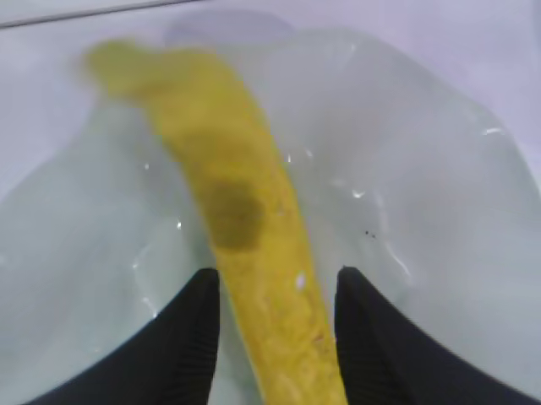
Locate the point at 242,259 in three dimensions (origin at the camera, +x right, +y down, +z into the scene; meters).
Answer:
(-0.011, 0.027, 0.159)

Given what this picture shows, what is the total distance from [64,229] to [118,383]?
0.413 ft

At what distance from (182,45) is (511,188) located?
18.6 centimetres

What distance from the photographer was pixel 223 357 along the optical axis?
189 millimetres

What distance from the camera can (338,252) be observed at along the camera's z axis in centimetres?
20.2

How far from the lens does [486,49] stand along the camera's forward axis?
0.739ft

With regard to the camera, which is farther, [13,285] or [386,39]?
[386,39]

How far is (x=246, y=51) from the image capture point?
19.4cm

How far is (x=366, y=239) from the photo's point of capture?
205 mm

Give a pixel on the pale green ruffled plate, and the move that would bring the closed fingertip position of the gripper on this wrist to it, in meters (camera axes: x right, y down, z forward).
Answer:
(406, 169), offset (0.065, -0.041, 0.087)

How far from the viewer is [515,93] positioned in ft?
0.751

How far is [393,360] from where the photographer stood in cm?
7.3

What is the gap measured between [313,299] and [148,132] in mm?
99

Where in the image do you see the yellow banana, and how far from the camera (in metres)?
(254, 236), 0.159 metres

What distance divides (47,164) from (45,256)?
0.039 m

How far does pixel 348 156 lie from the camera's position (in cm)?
19.8

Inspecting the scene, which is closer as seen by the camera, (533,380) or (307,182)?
(307,182)

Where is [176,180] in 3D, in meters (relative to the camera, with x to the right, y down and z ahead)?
(-0.041, -0.004, 0.181)

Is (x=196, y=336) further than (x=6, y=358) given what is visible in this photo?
No
